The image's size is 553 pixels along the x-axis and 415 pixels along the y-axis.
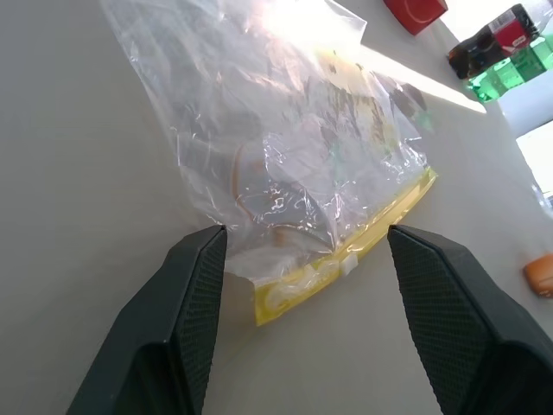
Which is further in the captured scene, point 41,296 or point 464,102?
point 464,102

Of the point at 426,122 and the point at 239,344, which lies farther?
the point at 426,122

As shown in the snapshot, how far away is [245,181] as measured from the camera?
0.122 metres

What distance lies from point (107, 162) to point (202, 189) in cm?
2.9

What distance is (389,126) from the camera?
0.236m

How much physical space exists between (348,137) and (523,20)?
0.503m

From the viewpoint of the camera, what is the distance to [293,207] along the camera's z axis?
131 millimetres

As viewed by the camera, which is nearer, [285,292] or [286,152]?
[285,292]

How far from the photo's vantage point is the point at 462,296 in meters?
0.065

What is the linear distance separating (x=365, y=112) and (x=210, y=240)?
165 mm

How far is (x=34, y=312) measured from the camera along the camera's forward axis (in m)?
0.073

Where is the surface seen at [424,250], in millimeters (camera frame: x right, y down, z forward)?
(35, 10, 81)

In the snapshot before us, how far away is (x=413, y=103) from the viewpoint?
321mm

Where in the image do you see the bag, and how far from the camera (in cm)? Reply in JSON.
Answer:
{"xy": [285, 147], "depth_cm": 14.2}

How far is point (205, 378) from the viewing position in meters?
0.074

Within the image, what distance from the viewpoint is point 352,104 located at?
211 mm

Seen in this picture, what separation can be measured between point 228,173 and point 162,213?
29mm

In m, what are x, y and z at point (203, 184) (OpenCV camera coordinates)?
(-0.024, -0.007, 0.112)
